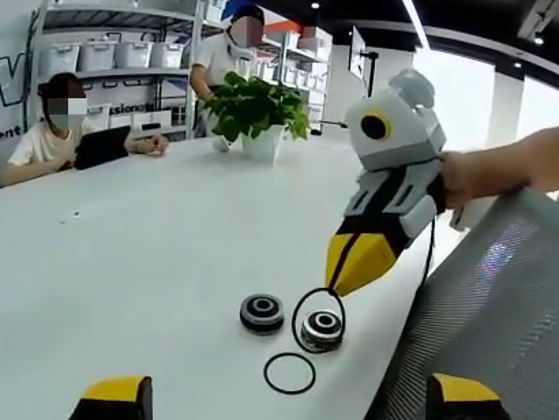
Question: Which object lies further away from the lens, the spot at [503, 63] or the spot at [145, 372]?
Answer: the spot at [503, 63]

Question: Quick one: depth of the spot at [112, 94]?
Answer: ~237.1 centimetres

Question: What's the camera's distance to the spot at [251, 381]?
Answer: ~20.4 centimetres

Question: depth from camera for the spot at [93, 312]
Answer: ~25.1 centimetres

Question: What's the spatial distance between the spot at [188, 265] and the spot at [93, 312]?
Answer: ~14.1 centimetres

